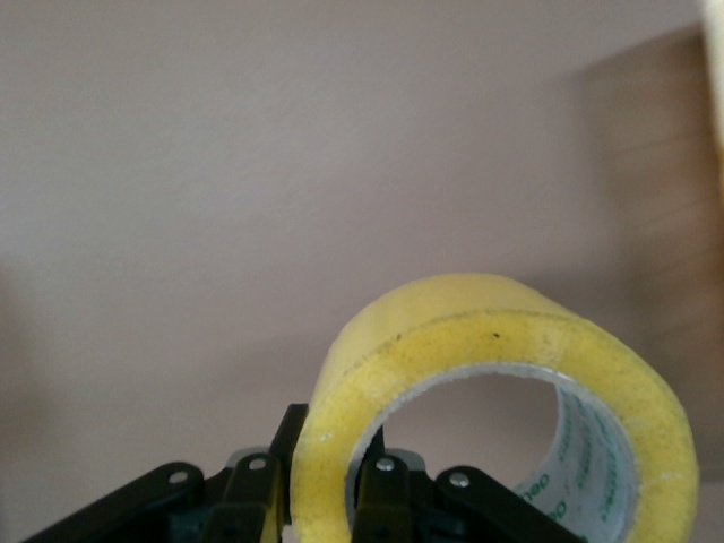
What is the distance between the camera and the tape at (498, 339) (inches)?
About 4 in
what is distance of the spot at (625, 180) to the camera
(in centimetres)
About 27 cm
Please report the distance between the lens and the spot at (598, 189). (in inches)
About 11 in
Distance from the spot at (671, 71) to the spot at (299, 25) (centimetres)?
About 24 cm
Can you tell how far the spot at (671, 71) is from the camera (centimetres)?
About 26 cm
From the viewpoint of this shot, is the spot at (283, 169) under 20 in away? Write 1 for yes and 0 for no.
1
